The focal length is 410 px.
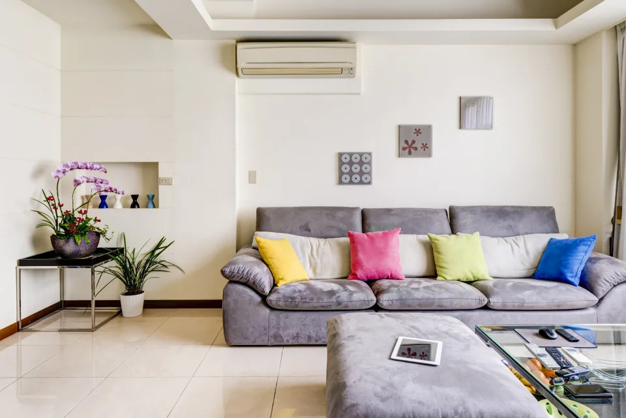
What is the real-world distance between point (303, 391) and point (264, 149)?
2.30 metres

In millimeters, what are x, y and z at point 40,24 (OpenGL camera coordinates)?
(-2331, 1576, -3480)

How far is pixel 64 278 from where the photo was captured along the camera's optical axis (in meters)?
3.84

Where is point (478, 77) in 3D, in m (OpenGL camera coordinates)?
(1.57, 1.25, -3.86)

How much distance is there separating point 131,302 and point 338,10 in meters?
3.23

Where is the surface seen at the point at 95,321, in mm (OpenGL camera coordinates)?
(-1843, -956, -3453)

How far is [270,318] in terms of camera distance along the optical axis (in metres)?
2.86

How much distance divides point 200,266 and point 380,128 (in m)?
2.13

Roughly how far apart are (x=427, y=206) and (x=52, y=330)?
3386 mm

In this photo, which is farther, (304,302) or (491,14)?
(491,14)

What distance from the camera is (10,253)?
3.17 metres

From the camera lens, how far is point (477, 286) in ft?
9.93

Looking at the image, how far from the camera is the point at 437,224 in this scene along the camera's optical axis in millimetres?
3533

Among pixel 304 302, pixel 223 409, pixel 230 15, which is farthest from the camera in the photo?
pixel 230 15

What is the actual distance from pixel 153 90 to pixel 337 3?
1.87 metres

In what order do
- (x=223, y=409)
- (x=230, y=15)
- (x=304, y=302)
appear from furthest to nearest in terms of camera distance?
(x=230, y=15) > (x=304, y=302) > (x=223, y=409)

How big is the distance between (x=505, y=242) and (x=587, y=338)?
1340 millimetres

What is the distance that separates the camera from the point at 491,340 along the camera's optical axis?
2.00m

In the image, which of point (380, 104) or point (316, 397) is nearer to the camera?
point (316, 397)

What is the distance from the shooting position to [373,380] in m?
1.53

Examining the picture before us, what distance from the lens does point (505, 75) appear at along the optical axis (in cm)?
386

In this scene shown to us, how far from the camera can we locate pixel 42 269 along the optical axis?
3555 millimetres

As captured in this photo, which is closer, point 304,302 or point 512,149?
point 304,302
